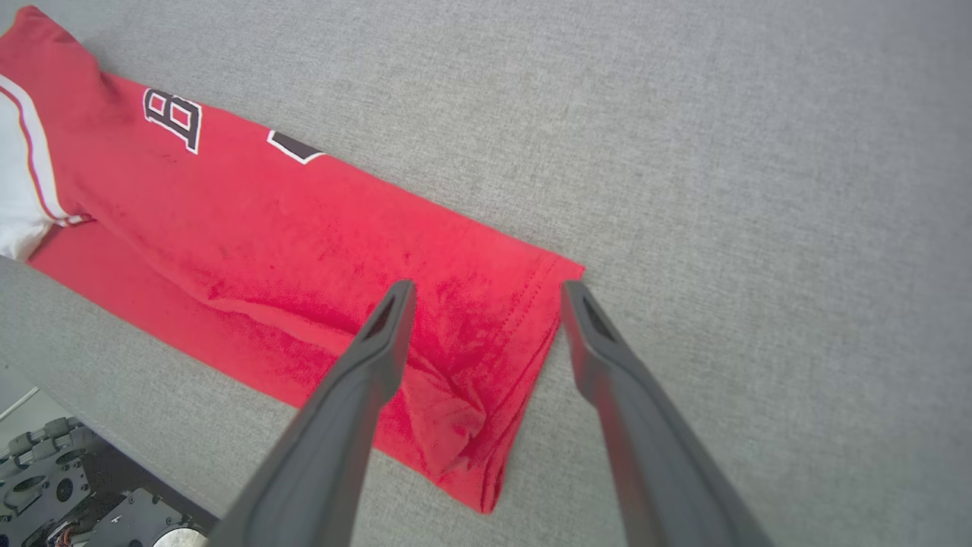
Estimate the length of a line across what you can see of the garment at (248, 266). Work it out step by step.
Physical size: about 12.9 cm
Edge pixels: (204, 361), (306, 146)
Size in the image = sqrt((306 - 204)^2 + (361 - 146)^2) = 238 px
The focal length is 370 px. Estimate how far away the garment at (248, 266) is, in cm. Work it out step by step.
Distance = focal length * physical size / size in the image = 370 * 12.9 / 238 = 20.1 cm
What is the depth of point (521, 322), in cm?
16.9
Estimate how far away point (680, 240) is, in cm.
17.3
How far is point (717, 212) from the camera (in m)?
0.175
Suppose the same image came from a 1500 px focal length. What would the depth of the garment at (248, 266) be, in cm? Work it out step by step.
Distance = focal length * physical size / size in the image = 1500 * 12.9 / 238 = 81.3 cm
